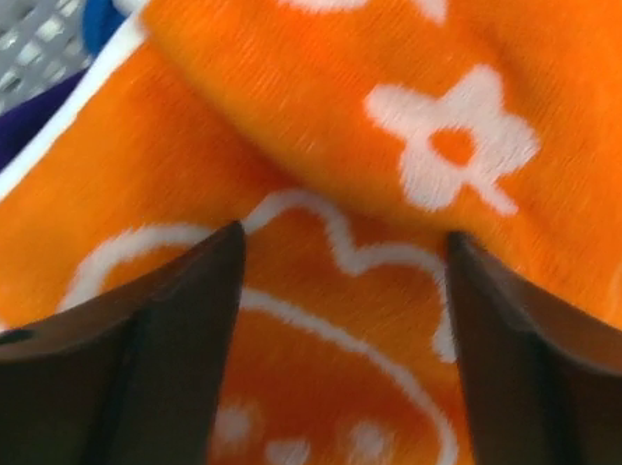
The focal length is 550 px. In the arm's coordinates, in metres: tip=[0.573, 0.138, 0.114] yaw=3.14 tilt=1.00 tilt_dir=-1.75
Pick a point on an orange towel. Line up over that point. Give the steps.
Orange towel: pixel (375, 53)
Going straight down, the gripper lands at: (342, 241)
Offset right in the picture ~ 0.004 m
Offset up in the picture ~ 0.047 m
Picture right, in the arm's axes = (cos(yaw), sin(yaw)) = (cos(3.14), sin(3.14)) = (-1.000, 0.002)
Picture up, in the arm's axes = (-sin(yaw), cos(yaw)) = (-0.002, -1.000)
Move = offset right * picture right + offset up * picture up = 0.004 * (-1.000, 0.002) + 0.047 * (-0.002, -1.000) = (-0.004, -0.047) m
Target = tip + move = (0.573, 0.138) + (-0.004, -0.047) = (0.569, 0.091) m
Distance to move = sqrt((-0.004)**2 + (-0.047)**2) = 0.047 m
Lined up before the move (within 0.02 m)? 0.047 >= 0.02, so no
